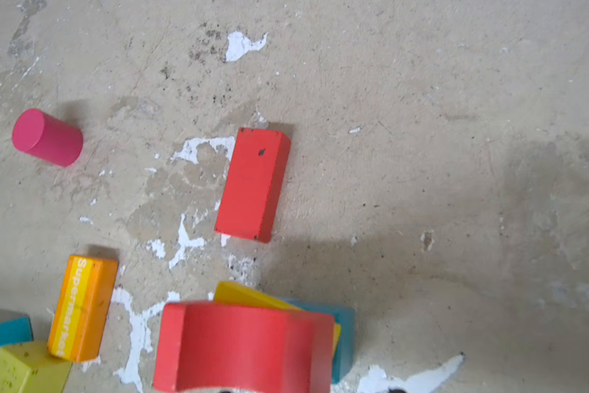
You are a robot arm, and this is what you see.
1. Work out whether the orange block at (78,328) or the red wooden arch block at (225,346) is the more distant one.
The orange block
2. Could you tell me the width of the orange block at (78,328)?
1.2 inches
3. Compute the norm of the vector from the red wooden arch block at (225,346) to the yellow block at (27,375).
5.9 inches
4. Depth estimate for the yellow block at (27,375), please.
8.2 inches
